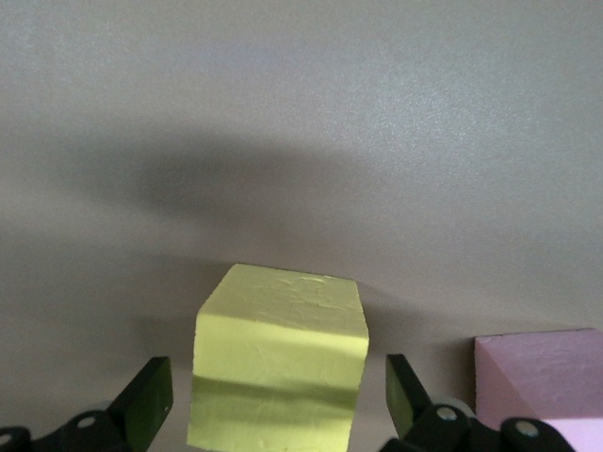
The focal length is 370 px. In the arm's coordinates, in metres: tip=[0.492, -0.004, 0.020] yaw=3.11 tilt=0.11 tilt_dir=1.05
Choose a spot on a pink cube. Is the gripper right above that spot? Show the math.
Pink cube: at (542, 386)
Spot straight below the gripper: (279, 360)
Offset right in the image ~ 0.106 m
Offset up in the image ~ -0.001 m
Image right, in the arm's axes = (cos(yaw), sin(yaw)) = (cos(3.11), sin(3.11)) = (-1.000, 0.032)
Image up, in the arm's axes = (-sin(yaw), cos(yaw)) = (-0.032, -1.000)
Move = offset right * image right + offset up * image up = 0.106 * (-1.000, 0.032) + (-0.001) * (-0.032, -1.000) = (-0.106, 0.004) m
New position = tip + move = (0.492, -0.004) + (-0.106, 0.004) = (0.386, 0.000) m
Distance to move = sqrt((-0.106)**2 + 0.004**2) = 0.106 m
Lined up (within 0.02 m)? 0.106 >= 0.02, so no
